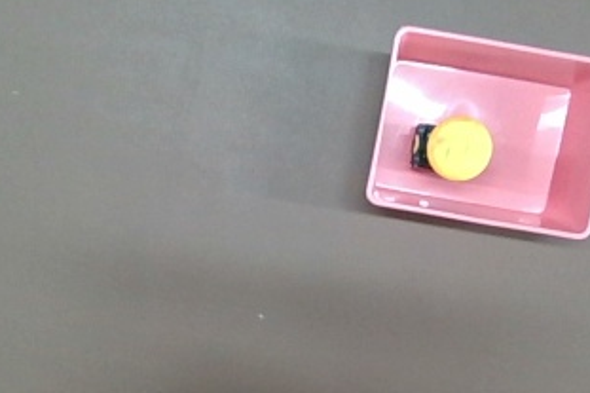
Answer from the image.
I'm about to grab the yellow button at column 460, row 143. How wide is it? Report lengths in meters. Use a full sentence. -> The real width of the yellow button at column 460, row 143 is roughly 0.039 m.
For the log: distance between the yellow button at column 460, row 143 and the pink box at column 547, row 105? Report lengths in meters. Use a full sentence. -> In the real scene, the yellow button at column 460, row 143 and the pink box at column 547, row 105 are separated by 0.116 m, point to point.
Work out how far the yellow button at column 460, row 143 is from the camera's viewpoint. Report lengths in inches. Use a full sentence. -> The yellow button at column 460, row 143 has a depth from the camera of 17.3 in.
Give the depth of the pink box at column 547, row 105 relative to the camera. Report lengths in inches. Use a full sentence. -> From the lens, the pink box at column 547, row 105 is about 20.2 in away.
